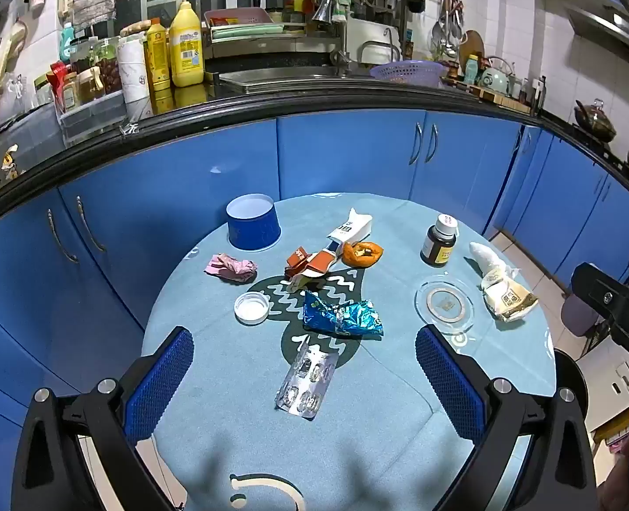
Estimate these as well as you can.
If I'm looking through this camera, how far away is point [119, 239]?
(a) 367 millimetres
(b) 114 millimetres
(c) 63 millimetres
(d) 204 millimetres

(a)

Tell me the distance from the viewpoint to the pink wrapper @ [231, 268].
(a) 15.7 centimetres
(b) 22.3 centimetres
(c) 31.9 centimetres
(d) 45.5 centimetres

(c)

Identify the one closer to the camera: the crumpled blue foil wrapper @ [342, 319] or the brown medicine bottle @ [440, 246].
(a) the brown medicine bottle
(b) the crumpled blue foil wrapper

(b)

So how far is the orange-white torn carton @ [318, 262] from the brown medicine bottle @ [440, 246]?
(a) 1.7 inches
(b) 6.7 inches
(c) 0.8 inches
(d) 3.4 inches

(b)

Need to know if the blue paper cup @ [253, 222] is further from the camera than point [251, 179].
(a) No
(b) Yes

(a)

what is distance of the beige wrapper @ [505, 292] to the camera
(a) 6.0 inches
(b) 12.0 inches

(b)

